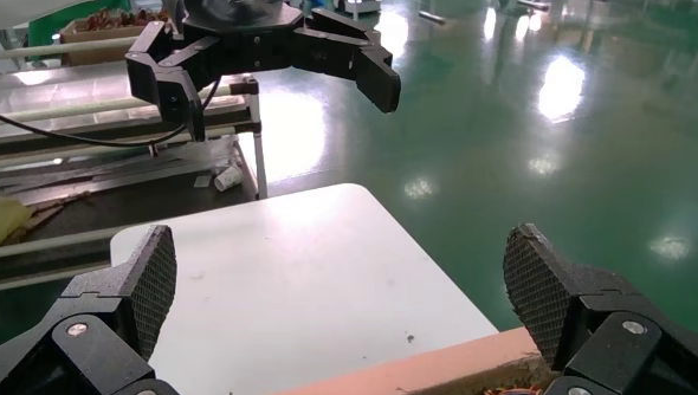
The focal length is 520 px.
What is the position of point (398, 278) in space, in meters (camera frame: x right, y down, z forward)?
(0.086, 0.147, 0.945)

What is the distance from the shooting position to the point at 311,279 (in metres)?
0.933

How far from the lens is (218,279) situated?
36.21 inches

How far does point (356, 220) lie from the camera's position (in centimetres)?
110.2

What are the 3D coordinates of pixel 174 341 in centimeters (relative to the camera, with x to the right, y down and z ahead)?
(-27.7, 22.7, 78.8)

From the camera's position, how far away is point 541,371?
1.438 ft

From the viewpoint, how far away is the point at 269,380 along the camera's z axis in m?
0.733

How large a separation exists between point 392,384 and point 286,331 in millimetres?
424

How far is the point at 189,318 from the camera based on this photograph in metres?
0.830

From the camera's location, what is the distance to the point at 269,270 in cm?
94.9

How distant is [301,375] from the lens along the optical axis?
0.745 meters

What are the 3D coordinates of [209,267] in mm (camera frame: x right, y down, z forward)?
(-262, 132, 945)

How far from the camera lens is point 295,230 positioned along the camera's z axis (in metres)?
1.063
